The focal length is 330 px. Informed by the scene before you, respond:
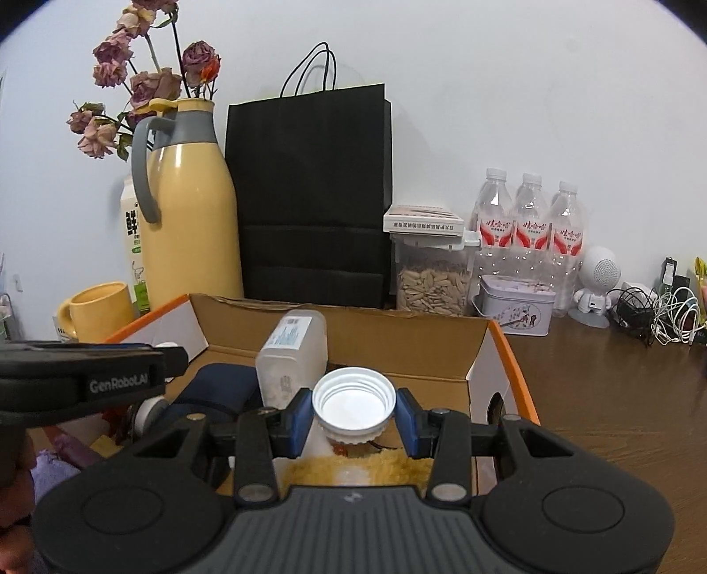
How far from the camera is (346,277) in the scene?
0.455 meters

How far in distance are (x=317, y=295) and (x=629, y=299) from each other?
0.530 meters

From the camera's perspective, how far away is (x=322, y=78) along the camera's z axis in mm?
451

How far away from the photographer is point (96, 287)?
0.374m

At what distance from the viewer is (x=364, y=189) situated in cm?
40.6

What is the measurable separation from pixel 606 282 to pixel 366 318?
42.3cm

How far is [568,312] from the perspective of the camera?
484mm

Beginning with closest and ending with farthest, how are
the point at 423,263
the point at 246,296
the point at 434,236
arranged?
the point at 434,236
the point at 423,263
the point at 246,296

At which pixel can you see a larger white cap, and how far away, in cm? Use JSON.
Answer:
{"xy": [352, 404], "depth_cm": 13.9}

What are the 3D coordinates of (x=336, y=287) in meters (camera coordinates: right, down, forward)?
(-0.025, -0.044, 0.464)

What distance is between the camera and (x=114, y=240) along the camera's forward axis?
667mm

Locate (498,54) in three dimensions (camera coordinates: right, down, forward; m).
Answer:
(0.240, -0.441, 0.372)

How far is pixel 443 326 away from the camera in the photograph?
29.2cm

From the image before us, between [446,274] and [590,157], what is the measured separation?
1.183 feet

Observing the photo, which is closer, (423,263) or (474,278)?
(423,263)

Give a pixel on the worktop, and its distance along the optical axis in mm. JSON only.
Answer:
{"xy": [619, 398], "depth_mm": 266}

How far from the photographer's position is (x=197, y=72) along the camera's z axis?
31.9cm

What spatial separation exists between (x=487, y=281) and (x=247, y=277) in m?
0.359
